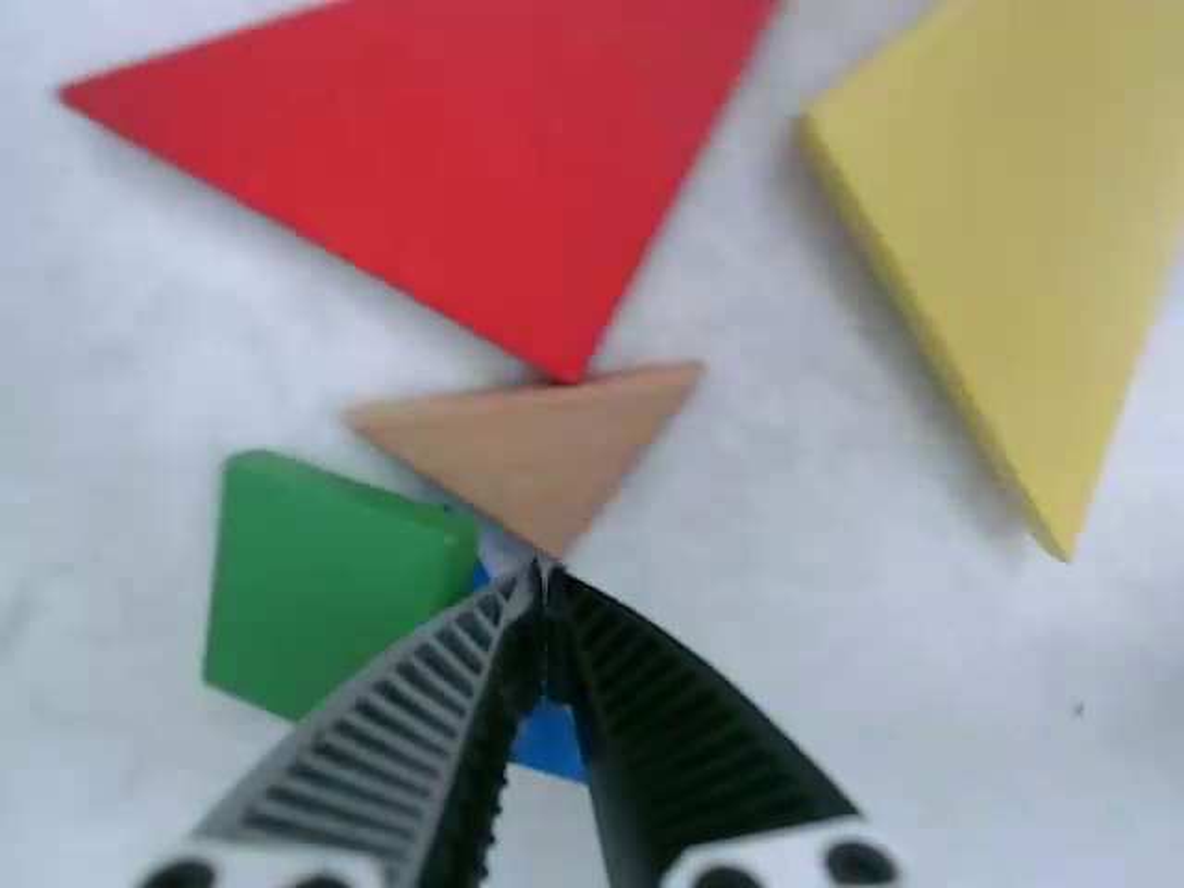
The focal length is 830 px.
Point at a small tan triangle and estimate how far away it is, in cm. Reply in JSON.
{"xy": [526, 450], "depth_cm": 11.5}
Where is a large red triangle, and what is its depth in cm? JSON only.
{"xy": [463, 167], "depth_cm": 10.7}
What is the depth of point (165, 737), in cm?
13.8
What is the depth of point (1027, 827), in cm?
14.2
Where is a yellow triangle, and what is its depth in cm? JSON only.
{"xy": [1009, 241], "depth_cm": 10.7}
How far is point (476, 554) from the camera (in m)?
0.12
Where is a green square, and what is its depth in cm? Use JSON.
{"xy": [320, 578], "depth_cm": 11.9}
